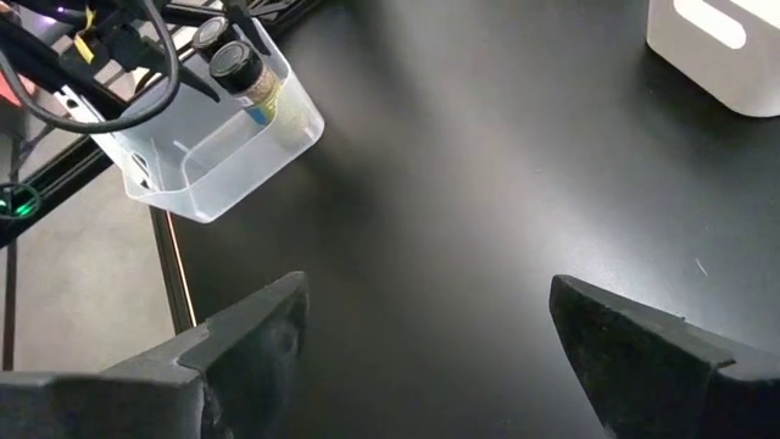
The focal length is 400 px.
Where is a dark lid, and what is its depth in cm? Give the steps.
Position in the image: (237, 62)
Endpoints: (219, 49), (253, 83)
Apparent size = √((253 - 219)² + (83 - 49)²) = 48 px
Physical size ≈ 4.5 cm
Depth = focal length × physical size / apparent size = 400 × 4.5 / 48 = 37.5 cm
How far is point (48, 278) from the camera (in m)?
1.70
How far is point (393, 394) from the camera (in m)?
0.29
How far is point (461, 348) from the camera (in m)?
0.29
